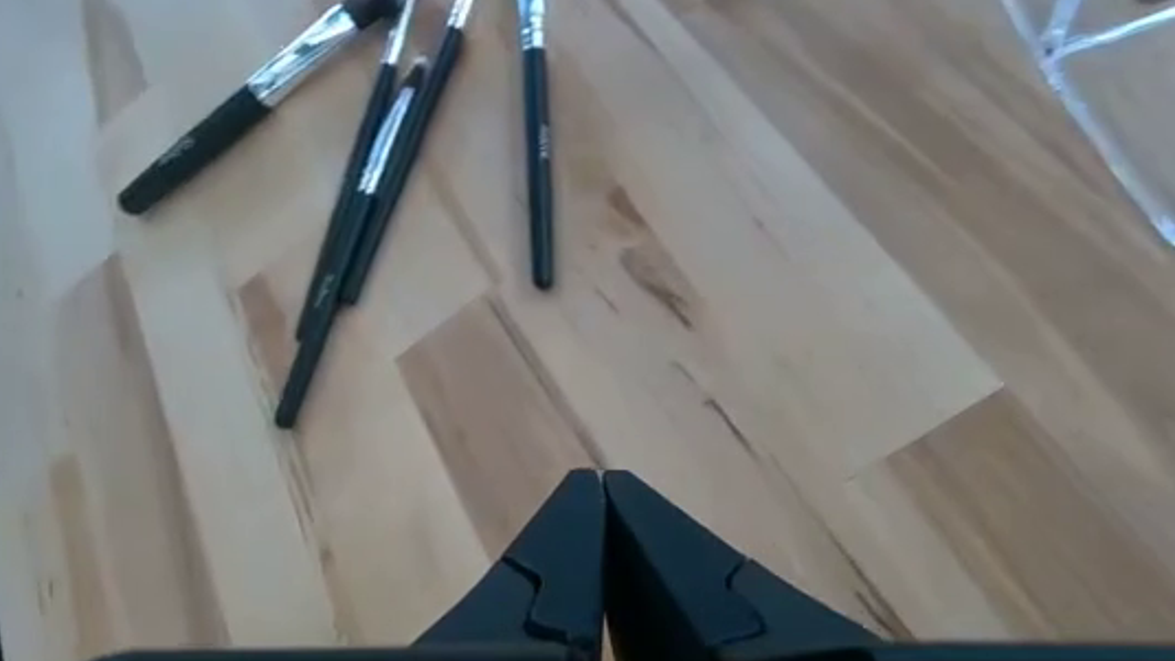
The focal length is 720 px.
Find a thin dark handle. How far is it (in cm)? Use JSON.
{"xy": [218, 130], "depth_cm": 27.5}
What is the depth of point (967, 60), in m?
0.19
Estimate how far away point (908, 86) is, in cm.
19.1
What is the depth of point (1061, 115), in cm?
17.5
